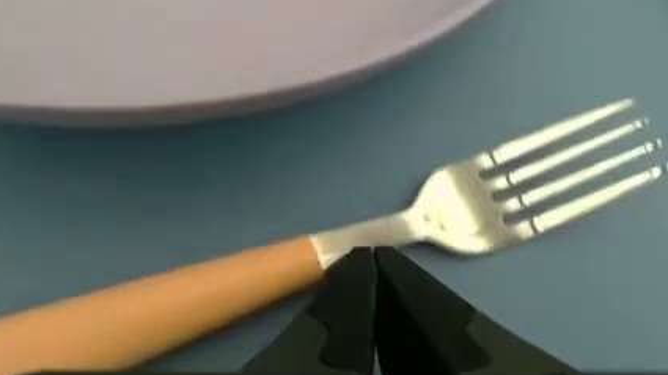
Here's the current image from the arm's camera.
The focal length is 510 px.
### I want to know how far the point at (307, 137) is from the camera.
Estimated at 12.7 cm.

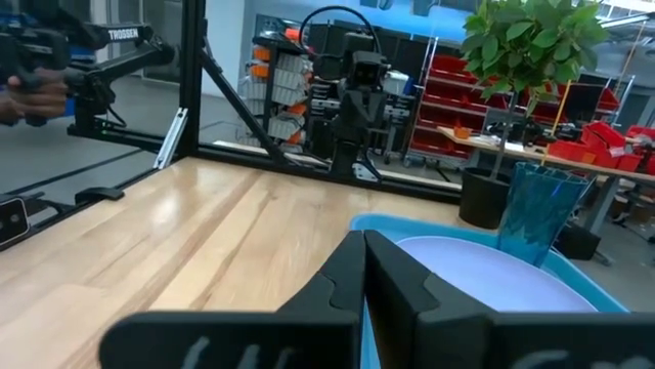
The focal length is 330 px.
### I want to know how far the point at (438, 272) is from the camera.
Estimated at 43.6 cm.

